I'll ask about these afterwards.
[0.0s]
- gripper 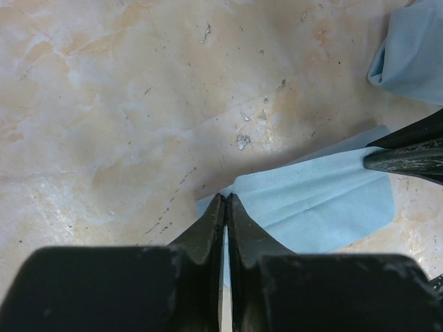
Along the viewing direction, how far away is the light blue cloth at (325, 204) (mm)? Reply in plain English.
I'd say 182 mm.
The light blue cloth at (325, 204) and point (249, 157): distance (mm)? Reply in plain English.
It comes to 63 mm.
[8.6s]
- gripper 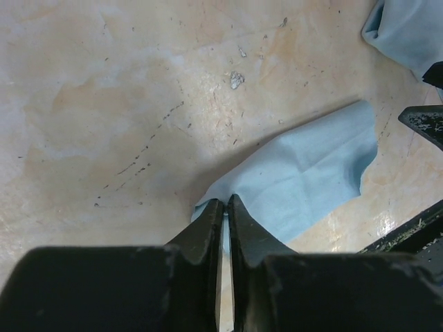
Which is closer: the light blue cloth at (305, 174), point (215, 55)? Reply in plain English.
I'd say point (215, 55).
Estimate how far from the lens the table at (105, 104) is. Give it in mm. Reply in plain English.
Roughly 125 mm from the viewpoint.
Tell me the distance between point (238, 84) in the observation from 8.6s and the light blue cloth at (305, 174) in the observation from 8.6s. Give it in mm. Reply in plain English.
Estimated: 74 mm.
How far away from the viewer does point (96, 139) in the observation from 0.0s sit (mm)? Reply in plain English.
147 mm.
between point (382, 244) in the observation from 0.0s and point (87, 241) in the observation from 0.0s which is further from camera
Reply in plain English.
That's point (382, 244) in the observation from 0.0s.
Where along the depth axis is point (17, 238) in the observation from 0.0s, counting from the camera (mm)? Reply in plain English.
Around 144 mm.
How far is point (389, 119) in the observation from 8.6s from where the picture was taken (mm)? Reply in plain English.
Looks like 206 mm.
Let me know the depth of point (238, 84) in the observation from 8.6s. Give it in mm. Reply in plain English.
Approximately 149 mm.
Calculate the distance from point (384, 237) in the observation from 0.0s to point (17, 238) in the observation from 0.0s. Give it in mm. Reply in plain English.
My estimate is 237 mm.
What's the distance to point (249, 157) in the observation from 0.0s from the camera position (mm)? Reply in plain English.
Around 167 mm.
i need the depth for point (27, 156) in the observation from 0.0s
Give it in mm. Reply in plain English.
Somewhere near 140 mm.
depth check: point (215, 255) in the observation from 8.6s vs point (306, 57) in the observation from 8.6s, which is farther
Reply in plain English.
That would be point (306, 57) in the observation from 8.6s.
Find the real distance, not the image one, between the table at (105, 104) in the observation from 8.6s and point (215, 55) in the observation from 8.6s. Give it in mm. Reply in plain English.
Roughly 60 mm in a straight line.
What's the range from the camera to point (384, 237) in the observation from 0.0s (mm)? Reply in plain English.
The camera is 199 mm from point (384, 237) in the observation from 0.0s.
